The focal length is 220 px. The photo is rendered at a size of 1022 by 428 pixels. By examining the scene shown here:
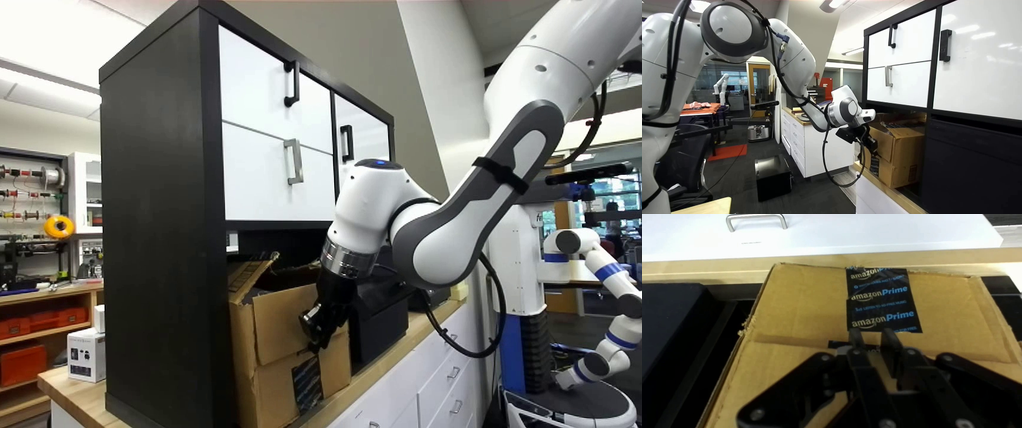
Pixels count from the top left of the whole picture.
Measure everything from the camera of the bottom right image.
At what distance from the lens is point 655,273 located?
1.127 ft

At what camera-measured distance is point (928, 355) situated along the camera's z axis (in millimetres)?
185

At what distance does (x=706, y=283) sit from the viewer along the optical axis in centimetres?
34.6

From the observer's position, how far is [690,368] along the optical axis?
0.846ft

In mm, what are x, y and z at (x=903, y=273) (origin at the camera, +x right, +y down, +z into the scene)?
(79, -54, 245)

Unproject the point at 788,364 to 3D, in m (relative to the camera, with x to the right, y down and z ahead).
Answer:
(-0.035, 0.034, 0.174)

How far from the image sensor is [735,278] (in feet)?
1.116

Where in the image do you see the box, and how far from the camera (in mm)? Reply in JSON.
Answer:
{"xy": [808, 306], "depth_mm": 221}

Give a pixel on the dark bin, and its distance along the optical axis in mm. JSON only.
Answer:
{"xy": [667, 318], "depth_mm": 264}

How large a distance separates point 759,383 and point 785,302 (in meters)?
0.090

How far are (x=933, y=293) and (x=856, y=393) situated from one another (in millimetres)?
176

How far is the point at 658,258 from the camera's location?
1.222ft

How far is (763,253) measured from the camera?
35.9cm

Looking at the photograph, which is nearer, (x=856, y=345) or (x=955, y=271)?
(x=856, y=345)

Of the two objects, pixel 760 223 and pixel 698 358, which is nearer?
pixel 698 358

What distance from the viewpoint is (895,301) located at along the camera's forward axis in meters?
0.222

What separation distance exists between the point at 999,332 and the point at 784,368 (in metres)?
0.193

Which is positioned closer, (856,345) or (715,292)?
(856,345)

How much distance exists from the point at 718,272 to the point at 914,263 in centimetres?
28.8
